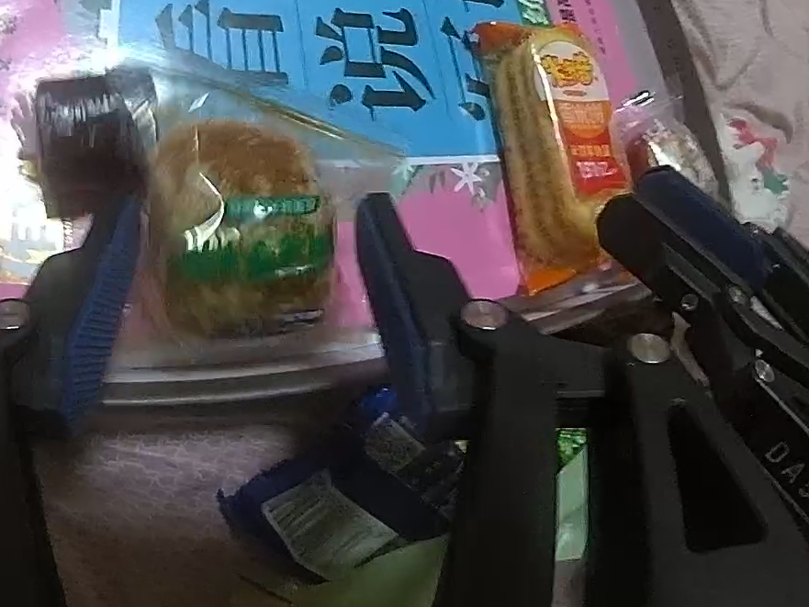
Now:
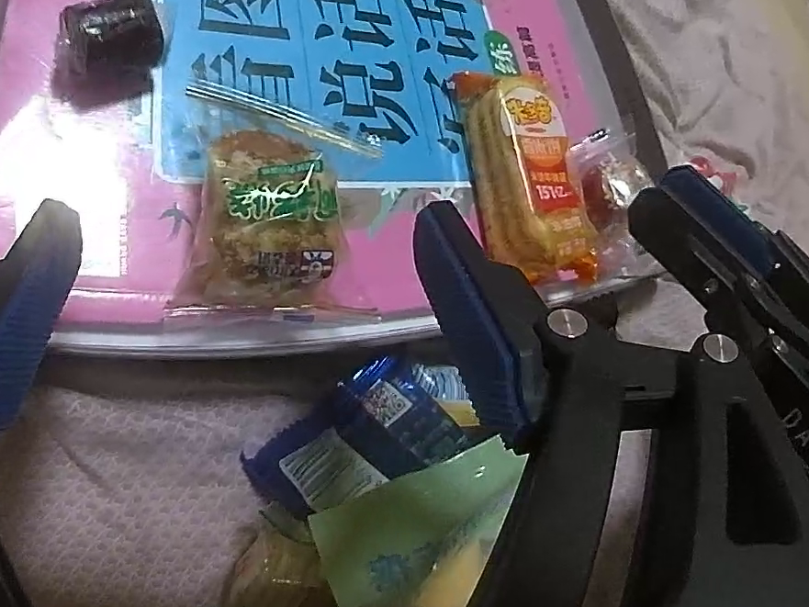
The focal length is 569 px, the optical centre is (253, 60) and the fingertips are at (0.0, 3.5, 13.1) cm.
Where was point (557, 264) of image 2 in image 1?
[599, 257]
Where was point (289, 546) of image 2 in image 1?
out of view
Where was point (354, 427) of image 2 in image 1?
[353, 474]
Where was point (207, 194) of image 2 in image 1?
[167, 182]
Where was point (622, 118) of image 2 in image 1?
[666, 79]
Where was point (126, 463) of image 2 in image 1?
[77, 508]
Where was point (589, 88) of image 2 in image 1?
[628, 42]
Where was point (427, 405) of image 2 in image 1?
[442, 449]
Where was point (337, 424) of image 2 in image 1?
[332, 468]
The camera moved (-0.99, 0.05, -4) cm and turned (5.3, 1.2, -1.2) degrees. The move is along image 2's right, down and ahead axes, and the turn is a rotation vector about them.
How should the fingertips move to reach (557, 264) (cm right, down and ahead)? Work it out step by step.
Match in image 1: (599, 257)
Lens distortion: large, but it mostly cancels out here
Corrected for the turn = (599, 257) rotated by (-5.3, -1.2, 1.2) degrees = (591, 323)
Parallax in y = 323 - 264 = 59 px
Pixels from centre = 323 - 60 = 263 px
Depth = (focal length * move down - pixels from centre * move ahead) / parallax = (569 * 0.05 - 263 * (-4)) / 59 = (28.45 - (-1052)) / 59 = 1080.45 / 59 = 18.3 cm
Right of the camera ≈ 11.5 cm
Down from the camera ≈ 7.7 cm
Offset = (right, down, depth) - fingertips = (11.5, 7.7, 18.3) - (0.0, 3.5, 13.1) = (11.5, 4.2, 5.2) cm
Would closing now pinch that exact spot? no
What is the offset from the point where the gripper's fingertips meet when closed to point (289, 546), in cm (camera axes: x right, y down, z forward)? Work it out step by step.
Match in image 1: out of view, so can't triangulate
Estimated depth ≈ 11.3 cm
Right of the camera ≈ 1.0 cm
Down from the camera ≈ 13.3 cm
Offset = (right, down, depth) - fingertips = (1.0, 13.3, 11.3) - (0.0, 3.5, 13.1) = (1.0, 9.8, -1.8) cm
Would closing now pinch that exact spot? no
